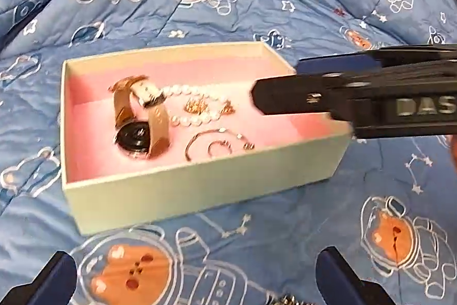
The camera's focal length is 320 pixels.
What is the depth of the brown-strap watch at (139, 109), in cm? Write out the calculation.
Real size ≈ 6.1 cm
Opposite edges: (136, 76), (144, 157)
Size in pixels = √((144 − 136)² + (157 − 76)²) = 81 px
Depth = focal length × real size / size in pixels = 320 × 6.1 / 81 = 24.1 cm
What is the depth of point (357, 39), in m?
0.462
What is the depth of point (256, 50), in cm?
30.8
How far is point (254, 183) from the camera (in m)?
0.210
